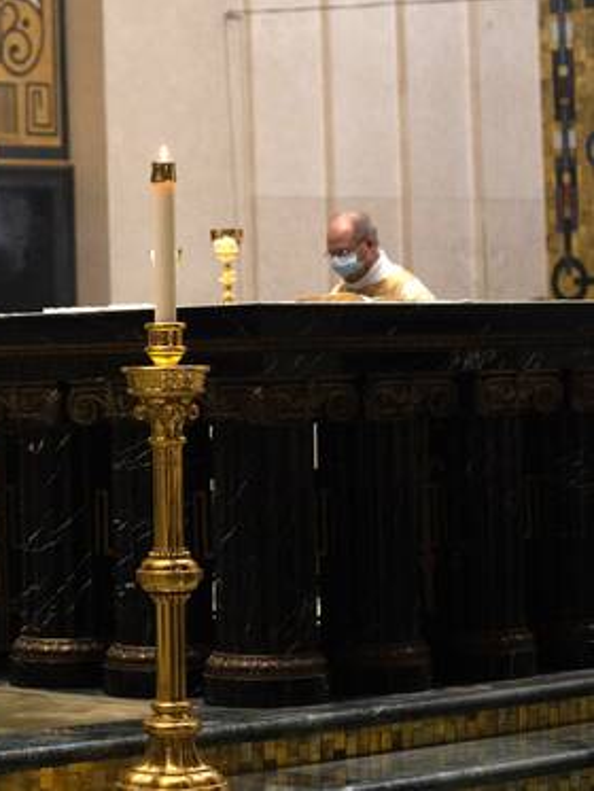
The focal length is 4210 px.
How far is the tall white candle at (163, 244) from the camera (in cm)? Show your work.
Endpoints: (163, 146), (165, 323)
Physical span ≈ 37.1 cm
Span in the image = √((165 - 163)² + (323 - 146)²) = 177 px
Distance = focal length · physical span / span in the image = 4210 · 37.1 / 177 = 882.4 cm
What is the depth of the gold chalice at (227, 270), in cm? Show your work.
Endpoints: (226, 227), (226, 304)
Physical span ≈ 24.3 cm
Span in the image = 304 - 227 = 77 px
Distance = focal length · physical span / span in the image = 4210 · 24.3 / 77 = 1328.6 cm
